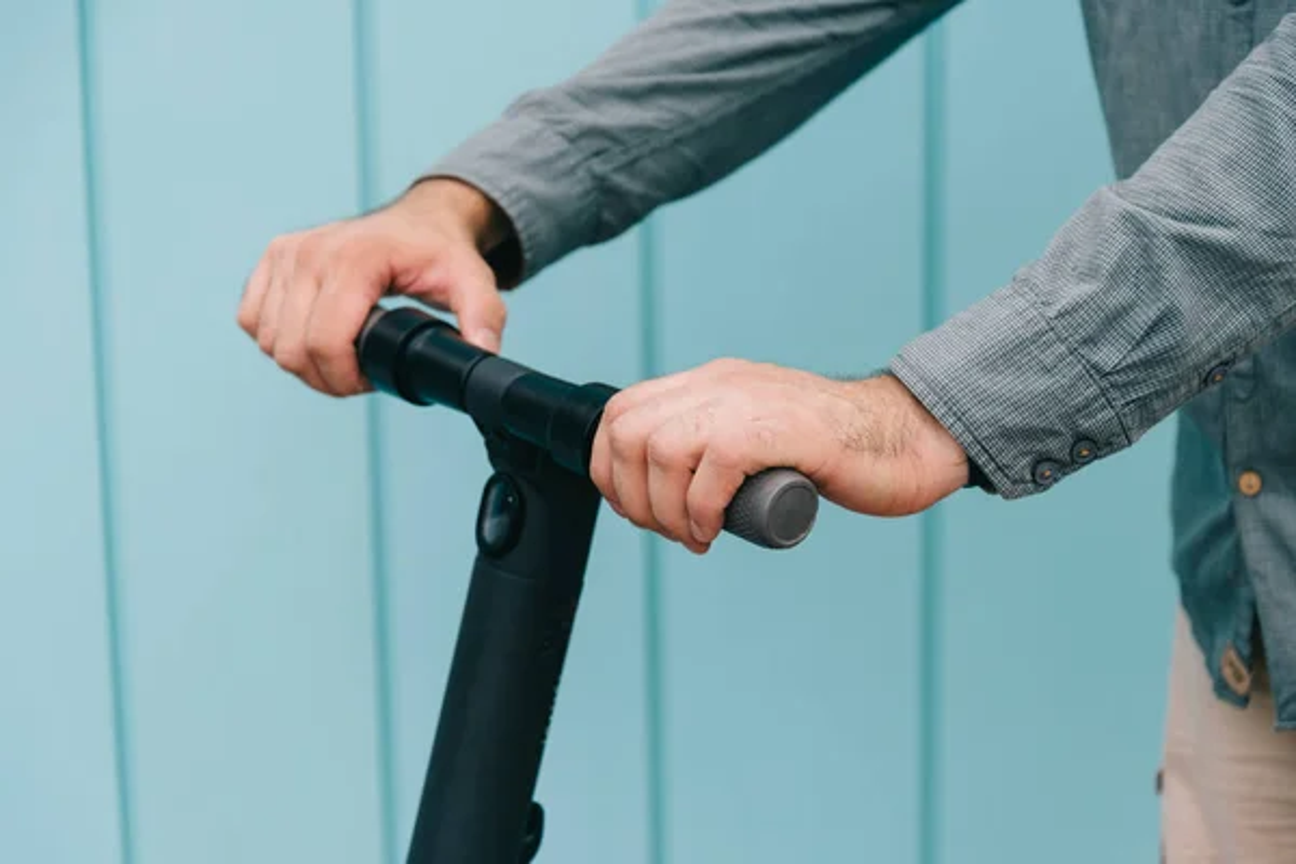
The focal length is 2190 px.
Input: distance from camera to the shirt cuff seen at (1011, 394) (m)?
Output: 1.062
